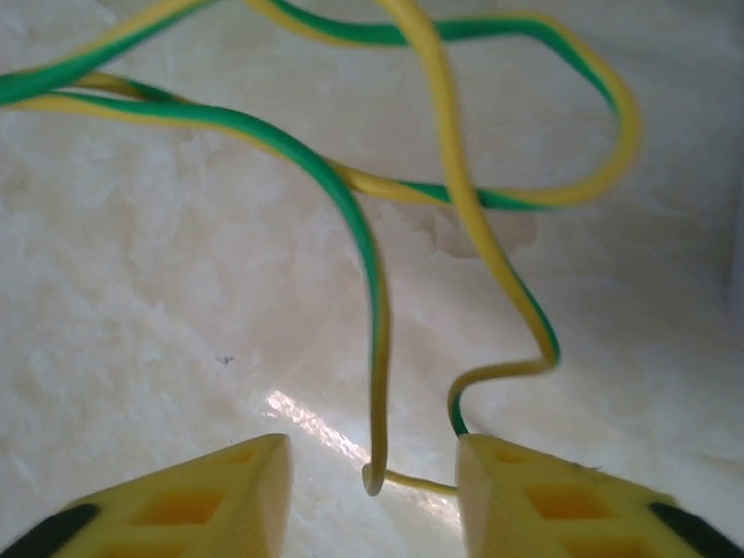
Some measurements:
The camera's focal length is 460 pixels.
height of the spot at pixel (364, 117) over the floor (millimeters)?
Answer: 0
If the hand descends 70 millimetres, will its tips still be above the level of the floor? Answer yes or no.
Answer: yes
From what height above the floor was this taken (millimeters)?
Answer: 178
